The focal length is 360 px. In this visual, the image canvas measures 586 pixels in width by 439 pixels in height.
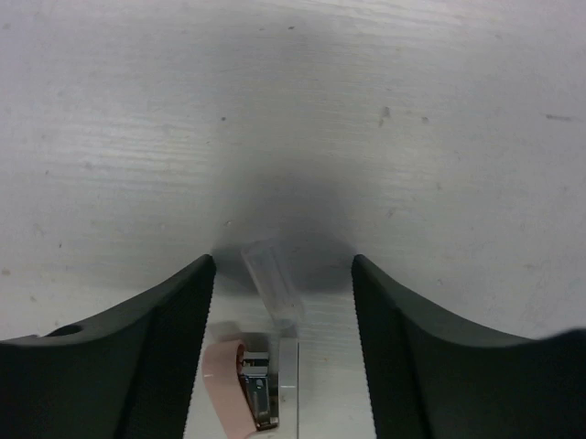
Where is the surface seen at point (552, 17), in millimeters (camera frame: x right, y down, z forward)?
(81, -66, 113)

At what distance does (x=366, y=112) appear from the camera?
0.413 ft

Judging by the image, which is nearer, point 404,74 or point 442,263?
point 404,74

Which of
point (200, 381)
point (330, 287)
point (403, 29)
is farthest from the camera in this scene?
point (200, 381)

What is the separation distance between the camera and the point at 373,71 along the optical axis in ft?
0.394

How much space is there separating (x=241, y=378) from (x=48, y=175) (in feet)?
0.371

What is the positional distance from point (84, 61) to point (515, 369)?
14.3 centimetres

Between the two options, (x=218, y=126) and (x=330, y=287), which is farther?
(x=330, y=287)

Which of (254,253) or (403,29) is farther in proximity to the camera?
(254,253)

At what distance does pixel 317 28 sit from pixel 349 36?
1.1 centimetres

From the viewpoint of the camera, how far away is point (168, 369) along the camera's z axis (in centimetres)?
9.4

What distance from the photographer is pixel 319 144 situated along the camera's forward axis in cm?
13.0

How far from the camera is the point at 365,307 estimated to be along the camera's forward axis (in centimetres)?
12.0

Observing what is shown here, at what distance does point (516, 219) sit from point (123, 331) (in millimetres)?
145

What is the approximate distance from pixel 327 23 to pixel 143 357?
11.0cm

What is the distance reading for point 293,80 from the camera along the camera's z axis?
121 millimetres

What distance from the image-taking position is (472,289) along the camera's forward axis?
0.158 metres

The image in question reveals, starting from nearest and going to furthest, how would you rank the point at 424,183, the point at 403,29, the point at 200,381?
the point at 403,29 < the point at 424,183 < the point at 200,381

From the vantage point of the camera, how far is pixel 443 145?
0.131 meters

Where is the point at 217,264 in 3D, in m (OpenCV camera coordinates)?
(-0.035, 0.018, 0.152)

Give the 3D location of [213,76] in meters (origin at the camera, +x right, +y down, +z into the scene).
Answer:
(-0.029, -0.050, 0.120)

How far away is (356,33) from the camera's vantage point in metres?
0.115

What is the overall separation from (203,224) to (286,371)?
0.070m
